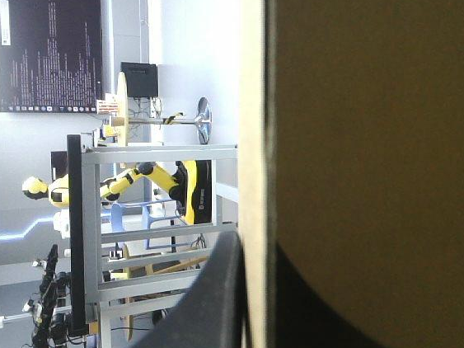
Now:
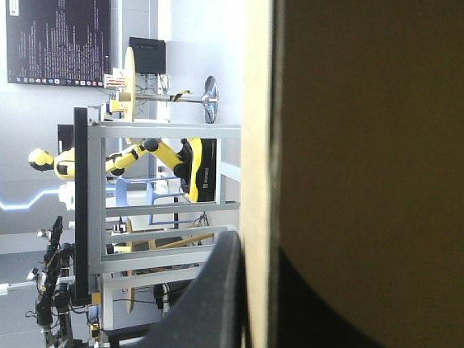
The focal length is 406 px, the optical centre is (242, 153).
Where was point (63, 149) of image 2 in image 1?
[57, 176]
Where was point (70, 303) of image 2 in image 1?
[67, 333]
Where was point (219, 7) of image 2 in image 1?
[209, 30]
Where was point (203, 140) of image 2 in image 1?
[197, 162]
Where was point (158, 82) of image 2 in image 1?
[151, 106]
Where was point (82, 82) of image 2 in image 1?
[75, 109]
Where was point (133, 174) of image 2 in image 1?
[129, 198]
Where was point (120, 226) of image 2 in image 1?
[117, 252]
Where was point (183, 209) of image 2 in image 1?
[180, 231]
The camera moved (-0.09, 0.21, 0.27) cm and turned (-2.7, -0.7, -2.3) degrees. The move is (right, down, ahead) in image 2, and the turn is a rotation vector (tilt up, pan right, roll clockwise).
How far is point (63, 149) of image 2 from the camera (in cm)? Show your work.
In image 1: (57, 176)
Lens distortion: small
Corrected for the turn = (57, 176) rotated by (2.7, 0.7, 2.3) degrees = (63, 149)
Disparity in x = 63 − 63 = 0 px, too small to triangulate
Depth by eye ≈ 468.2 cm
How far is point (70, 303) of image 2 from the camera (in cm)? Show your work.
In image 1: (67, 333)
Lens distortion: small
Corrected for the turn = (67, 333) rotated by (2.7, 0.7, 2.3) degrees = (70, 303)
Disparity in x = 70 − 70 = 0 px, too small to triangulate
Depth by eye ≈ 164.7 cm
